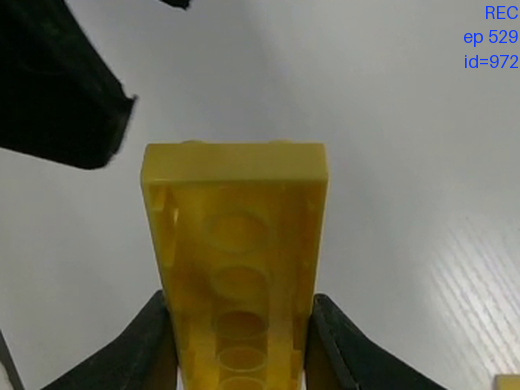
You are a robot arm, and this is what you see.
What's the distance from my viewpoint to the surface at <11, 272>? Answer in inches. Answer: 14.9
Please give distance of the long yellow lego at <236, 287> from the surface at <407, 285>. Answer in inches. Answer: 8.5
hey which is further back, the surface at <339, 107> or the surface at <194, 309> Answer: surface at <339, 107>
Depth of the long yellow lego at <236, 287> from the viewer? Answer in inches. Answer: 4.7
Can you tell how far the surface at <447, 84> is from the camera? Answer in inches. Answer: 12.5
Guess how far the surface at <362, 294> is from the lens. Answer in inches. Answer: 12.6
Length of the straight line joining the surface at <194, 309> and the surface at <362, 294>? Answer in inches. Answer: 8.3
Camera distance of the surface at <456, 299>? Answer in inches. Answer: 12.0
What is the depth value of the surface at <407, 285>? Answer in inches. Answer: 12.3
